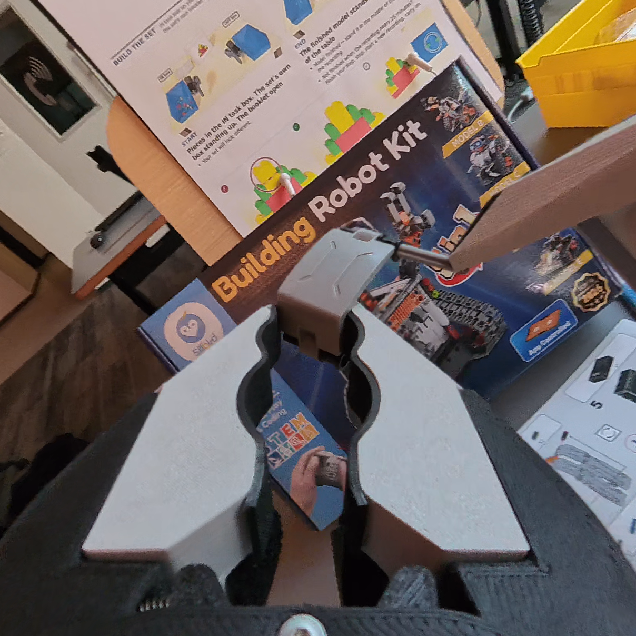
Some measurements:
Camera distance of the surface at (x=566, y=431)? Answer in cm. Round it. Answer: 32 centimeters.
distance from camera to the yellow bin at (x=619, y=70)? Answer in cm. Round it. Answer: 48 centimeters, roughly.
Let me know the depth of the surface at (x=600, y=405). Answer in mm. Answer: Maybe 317 millimeters.
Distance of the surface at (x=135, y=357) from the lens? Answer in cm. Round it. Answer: 276 centimeters, roughly.
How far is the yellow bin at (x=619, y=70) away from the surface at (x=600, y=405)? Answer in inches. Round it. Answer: Around 15 inches, point to point.
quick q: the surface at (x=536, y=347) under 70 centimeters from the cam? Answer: yes
